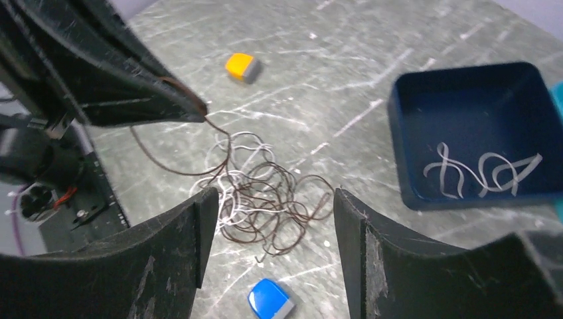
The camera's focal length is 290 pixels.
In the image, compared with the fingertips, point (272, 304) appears lower.
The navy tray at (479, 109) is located 409 mm from the end effector's fingertips.
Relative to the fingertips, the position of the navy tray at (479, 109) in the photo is higher.
